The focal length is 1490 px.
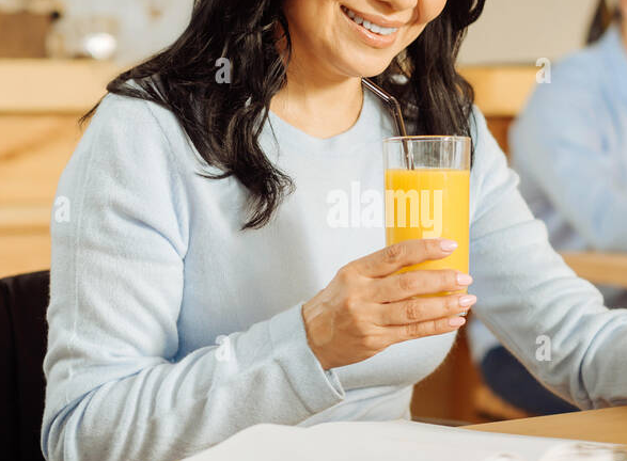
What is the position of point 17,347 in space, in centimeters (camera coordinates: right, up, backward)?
(-29, -12, -148)

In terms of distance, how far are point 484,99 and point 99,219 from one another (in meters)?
2.37

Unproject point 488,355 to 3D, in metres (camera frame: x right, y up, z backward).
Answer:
(0.34, -0.24, -2.84)

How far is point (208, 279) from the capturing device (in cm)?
138

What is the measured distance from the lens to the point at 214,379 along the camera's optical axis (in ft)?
3.87

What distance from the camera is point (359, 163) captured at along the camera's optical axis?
149 cm

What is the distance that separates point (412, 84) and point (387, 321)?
1.88 ft

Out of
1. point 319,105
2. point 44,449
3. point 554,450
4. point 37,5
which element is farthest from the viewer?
point 37,5

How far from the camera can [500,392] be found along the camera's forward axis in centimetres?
275

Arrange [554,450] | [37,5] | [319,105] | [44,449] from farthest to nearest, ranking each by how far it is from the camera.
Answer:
[37,5] → [319,105] → [44,449] → [554,450]

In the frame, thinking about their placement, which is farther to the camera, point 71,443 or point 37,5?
point 37,5

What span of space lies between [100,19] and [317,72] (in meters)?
3.84

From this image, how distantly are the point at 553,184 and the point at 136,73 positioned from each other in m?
1.71

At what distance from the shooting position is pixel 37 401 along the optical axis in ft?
4.86

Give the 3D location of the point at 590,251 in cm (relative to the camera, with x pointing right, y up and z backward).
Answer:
(55, -4, -291)

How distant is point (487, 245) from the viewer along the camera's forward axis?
158 centimetres

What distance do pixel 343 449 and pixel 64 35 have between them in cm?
438

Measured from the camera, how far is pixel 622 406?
1.38 m

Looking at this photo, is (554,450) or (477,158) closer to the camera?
(554,450)

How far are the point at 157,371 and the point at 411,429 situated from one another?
8.6 inches

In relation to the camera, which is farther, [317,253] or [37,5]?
[37,5]

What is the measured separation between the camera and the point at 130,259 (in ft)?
4.23

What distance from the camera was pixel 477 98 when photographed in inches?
142
